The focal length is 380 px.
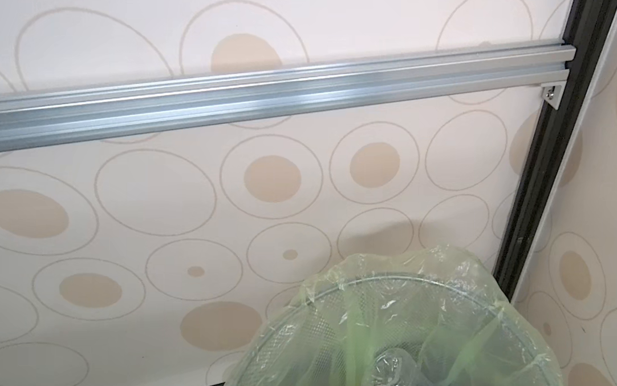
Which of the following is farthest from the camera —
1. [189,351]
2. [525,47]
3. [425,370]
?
[189,351]

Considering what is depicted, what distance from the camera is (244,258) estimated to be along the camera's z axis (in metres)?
0.500

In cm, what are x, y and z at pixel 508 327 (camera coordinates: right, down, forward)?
(17.3, 10.9, 29.5)

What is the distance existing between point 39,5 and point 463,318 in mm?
397

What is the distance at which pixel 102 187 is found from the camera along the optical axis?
424 mm

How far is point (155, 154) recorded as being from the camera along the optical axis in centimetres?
40.7

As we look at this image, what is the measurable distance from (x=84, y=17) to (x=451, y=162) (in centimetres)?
35.2

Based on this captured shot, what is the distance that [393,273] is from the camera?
35.4cm

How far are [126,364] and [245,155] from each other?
36.7cm

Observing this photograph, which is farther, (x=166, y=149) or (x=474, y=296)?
(x=166, y=149)

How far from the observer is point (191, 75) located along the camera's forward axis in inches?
14.23

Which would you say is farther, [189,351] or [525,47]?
[189,351]

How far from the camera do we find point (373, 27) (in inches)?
13.64

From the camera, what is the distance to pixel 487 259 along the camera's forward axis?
0.548m

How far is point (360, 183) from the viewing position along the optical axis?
0.446 m

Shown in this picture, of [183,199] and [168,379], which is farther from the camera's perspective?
[168,379]

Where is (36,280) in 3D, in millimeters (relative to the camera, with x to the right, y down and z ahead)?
(-281, 92, 488)

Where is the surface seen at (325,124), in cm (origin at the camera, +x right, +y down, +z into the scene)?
(2.1, -6.3, 40.0)

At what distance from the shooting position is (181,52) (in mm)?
352

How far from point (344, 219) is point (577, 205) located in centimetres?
28.2

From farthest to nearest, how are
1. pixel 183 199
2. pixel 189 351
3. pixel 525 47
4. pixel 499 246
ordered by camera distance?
pixel 189 351 > pixel 499 246 > pixel 183 199 > pixel 525 47

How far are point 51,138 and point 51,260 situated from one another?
0.579ft

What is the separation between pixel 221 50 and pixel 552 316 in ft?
1.632
